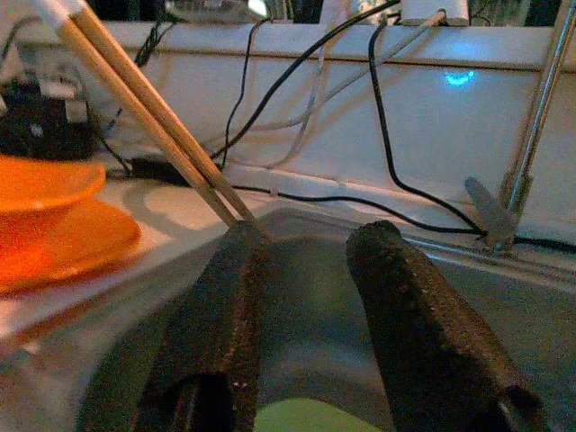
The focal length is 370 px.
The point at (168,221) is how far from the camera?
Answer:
40.4 cm.
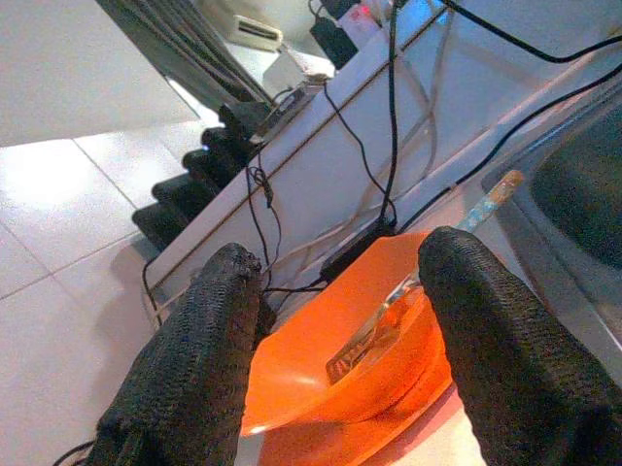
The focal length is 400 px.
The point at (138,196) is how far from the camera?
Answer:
94.5 cm.
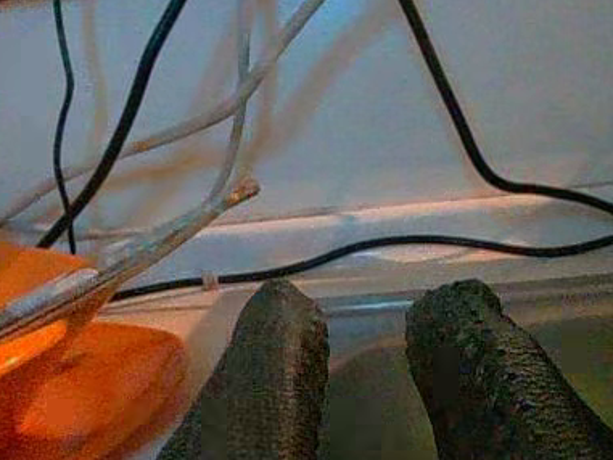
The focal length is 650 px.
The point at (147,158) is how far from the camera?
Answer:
42.2 cm.
